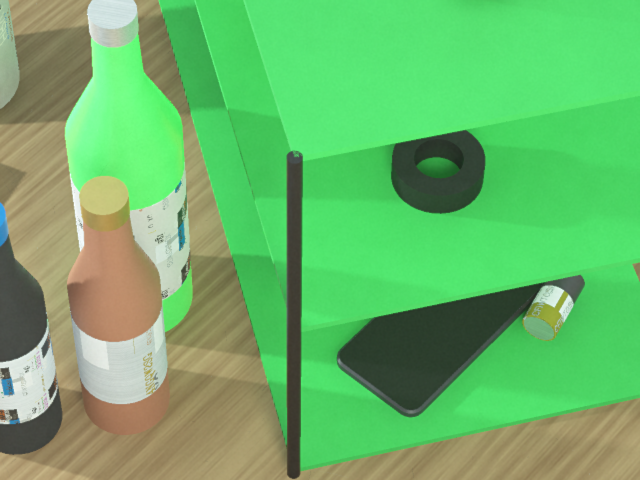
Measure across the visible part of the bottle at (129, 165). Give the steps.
Real size ≈ 7.4 cm
Edge pixels: (70, 169), (184, 162)
Apparent size = √((184 − 70)² + (169 − 162)²) = 114 px
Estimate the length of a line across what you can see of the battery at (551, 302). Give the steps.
Real size ≈ 2.6 cm
Edge pixels: (537, 294), (569, 312)
Apparent size = √((569 − 537)² + (312 − 294)²) = 37 px
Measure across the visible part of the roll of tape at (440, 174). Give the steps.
Real size ≈ 6.0 cm
Edge pixels: (392, 183), (484, 166)
Apparent size = √((484 − 392)² + (183 − 166)²) = 94 px
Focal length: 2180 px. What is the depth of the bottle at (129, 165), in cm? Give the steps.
Distance = focal length × real size / apparent size = 2180 × 7.4 / 114 = 141.5 cm
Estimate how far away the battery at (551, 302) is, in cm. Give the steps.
Distance = focal length × real size / apparent size = 2180 × 2.6 / 37 = 153.2 cm
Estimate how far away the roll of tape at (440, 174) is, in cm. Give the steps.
Distance = focal length × real size / apparent size = 2180 × 6.0 / 94 = 139.1 cm
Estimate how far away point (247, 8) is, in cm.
126.3
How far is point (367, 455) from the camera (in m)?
1.482
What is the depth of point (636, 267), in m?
1.581
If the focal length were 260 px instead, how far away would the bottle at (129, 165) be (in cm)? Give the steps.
Distance = focal length × real size / apparent size = 260 × 7.4 / 114 = 16.9 cm
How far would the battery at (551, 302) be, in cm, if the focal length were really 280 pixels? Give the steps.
Distance = focal length × real size / apparent size = 280 × 2.6 / 37 = 19.7 cm
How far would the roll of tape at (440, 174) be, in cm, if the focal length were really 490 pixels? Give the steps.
Distance = focal length × real size / apparent size = 490 × 6.0 / 94 = 31.3 cm
